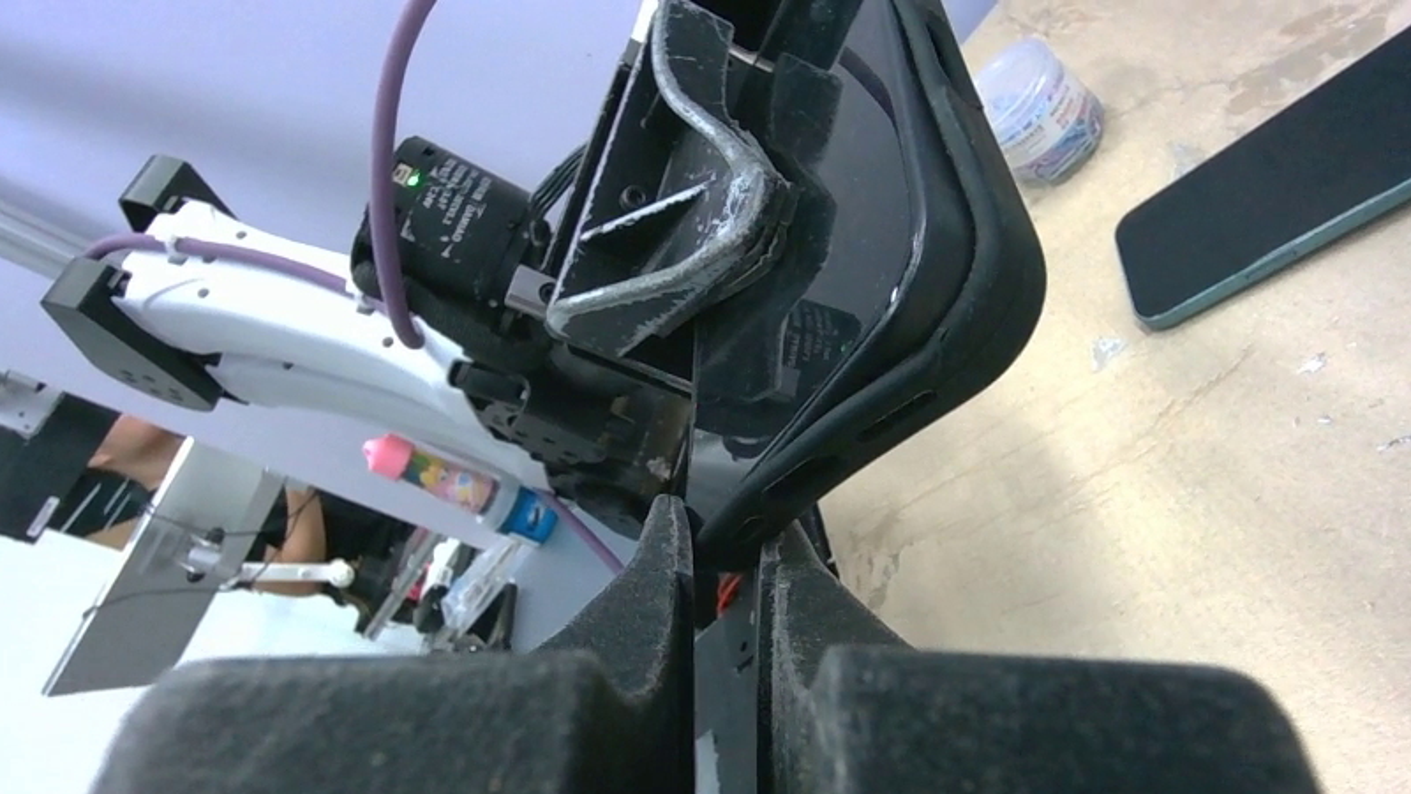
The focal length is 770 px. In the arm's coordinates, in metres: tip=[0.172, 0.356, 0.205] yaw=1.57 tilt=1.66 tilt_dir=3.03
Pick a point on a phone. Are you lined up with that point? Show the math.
Phone: pixel (1364, 145)
Going straight down, the gripper lands at: (1231, 770)
Error right in the picture: about 0.143 m
Error up in the picture: about 0.171 m
Picture right, in the arm's axes = (cos(yaw), sin(yaw)) = (cos(1.57), sin(1.57)) = (0.001, 1.000)
Picture up, in the arm's axes = (-sin(yaw), cos(yaw)) = (-1.000, 0.001)
Move = error right * picture right + error up * picture up = 0.143 * (0.001, 1.000) + 0.171 * (-1.000, 0.001) = (-0.171, 0.143) m
New position = tip + move = (0.172, 0.356) + (-0.171, 0.143) = (0.001, 0.499) m
Length of the move = sqrt((-0.171)^2 + 0.143^2) = 0.223 m
Lined up (within 0.02 m)? 0.223 >= 0.02, so no
